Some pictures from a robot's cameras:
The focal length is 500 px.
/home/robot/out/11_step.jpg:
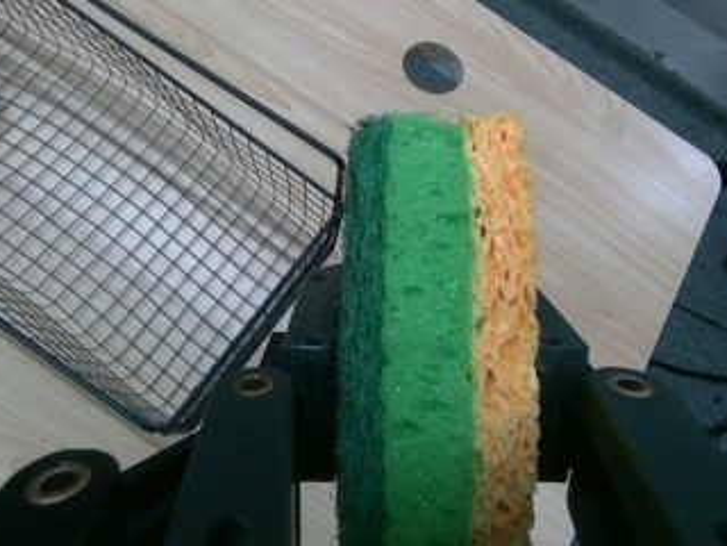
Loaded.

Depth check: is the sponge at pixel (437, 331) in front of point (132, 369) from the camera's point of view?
Yes
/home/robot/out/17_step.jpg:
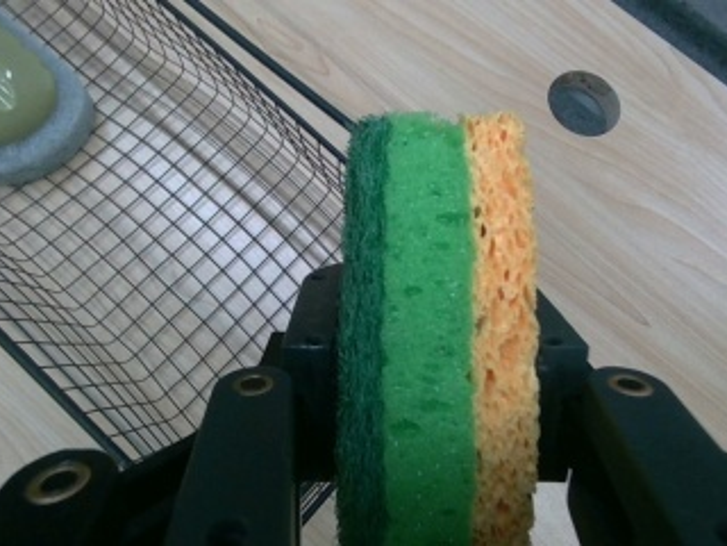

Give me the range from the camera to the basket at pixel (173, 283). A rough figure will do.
11 inches
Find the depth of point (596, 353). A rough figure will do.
11 inches
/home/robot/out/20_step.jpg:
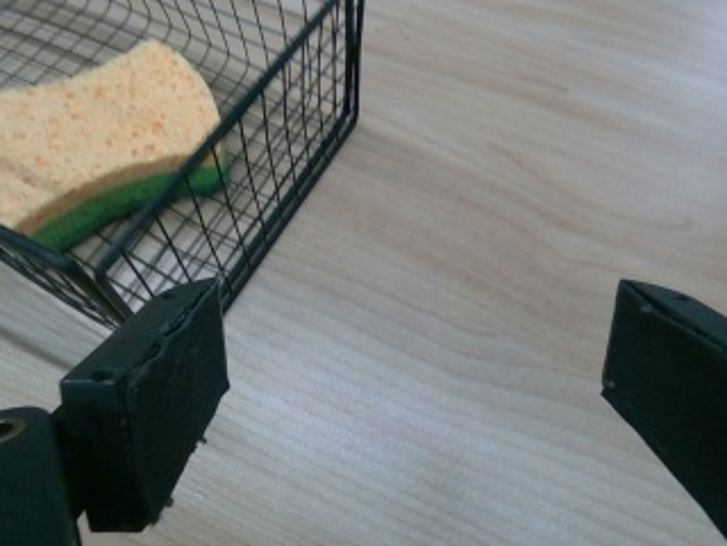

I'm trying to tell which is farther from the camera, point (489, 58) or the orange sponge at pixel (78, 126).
Point (489, 58)
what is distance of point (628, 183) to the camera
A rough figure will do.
9 inches
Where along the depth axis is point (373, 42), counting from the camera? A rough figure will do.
11 inches
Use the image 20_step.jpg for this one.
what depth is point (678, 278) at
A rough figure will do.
8 inches
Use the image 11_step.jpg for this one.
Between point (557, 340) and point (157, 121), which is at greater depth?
Point (157, 121)
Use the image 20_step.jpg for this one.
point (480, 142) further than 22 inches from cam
No
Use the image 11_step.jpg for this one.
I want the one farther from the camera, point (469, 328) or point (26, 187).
Point (26, 187)
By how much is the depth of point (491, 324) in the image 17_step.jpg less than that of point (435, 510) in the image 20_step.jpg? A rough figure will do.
4 inches
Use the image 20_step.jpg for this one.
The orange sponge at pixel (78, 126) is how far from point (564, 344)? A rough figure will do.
8 inches
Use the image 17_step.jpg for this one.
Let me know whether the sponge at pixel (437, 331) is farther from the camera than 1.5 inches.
Yes
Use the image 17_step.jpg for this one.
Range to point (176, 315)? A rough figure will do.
10 inches
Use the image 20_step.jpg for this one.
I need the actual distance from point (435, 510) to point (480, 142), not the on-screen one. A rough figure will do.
7 inches
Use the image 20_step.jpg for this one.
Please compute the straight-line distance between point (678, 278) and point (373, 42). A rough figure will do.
8 inches
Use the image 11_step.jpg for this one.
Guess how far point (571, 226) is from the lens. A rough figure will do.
14 inches
